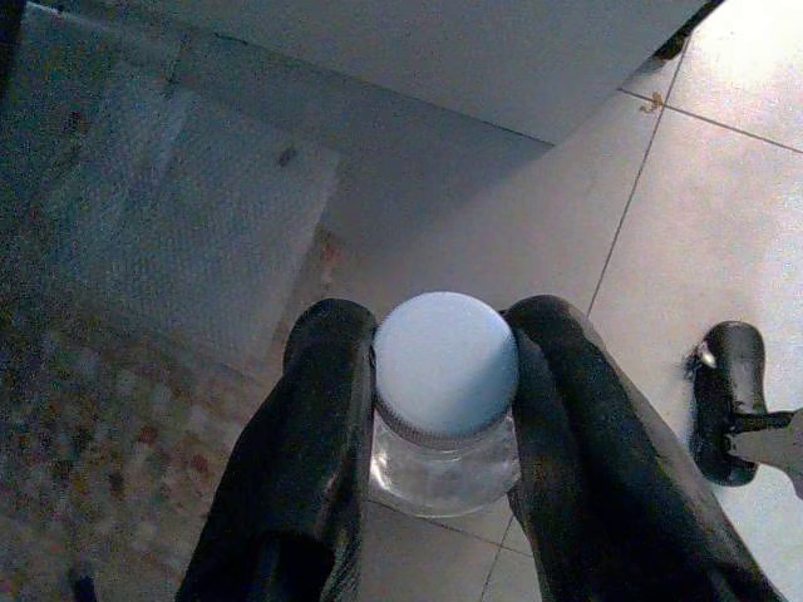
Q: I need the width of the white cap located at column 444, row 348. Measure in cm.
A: 2.4 centimetres
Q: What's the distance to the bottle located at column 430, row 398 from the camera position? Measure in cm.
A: 8.5 centimetres
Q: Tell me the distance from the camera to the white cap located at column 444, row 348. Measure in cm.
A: 8.7 centimetres
